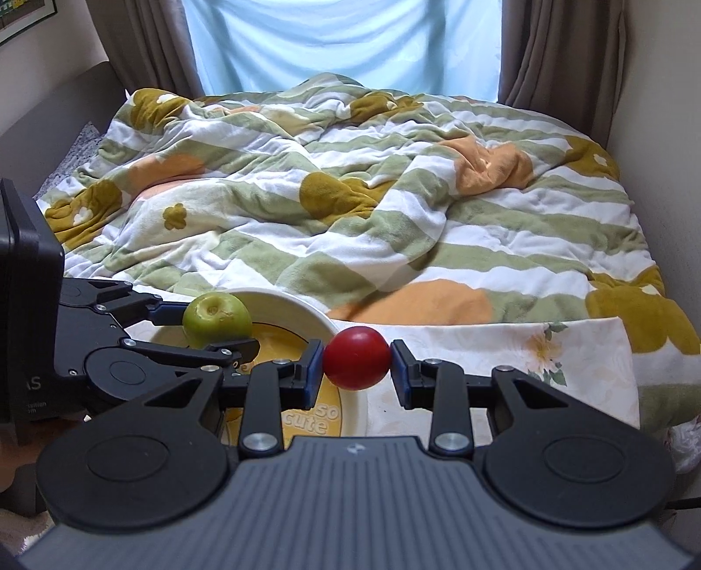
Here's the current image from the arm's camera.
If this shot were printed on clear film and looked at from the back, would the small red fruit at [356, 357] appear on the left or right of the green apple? left
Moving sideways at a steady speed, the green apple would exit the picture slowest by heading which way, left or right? right
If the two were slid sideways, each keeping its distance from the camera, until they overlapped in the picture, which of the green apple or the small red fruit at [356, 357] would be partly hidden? the green apple
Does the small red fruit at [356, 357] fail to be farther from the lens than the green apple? yes
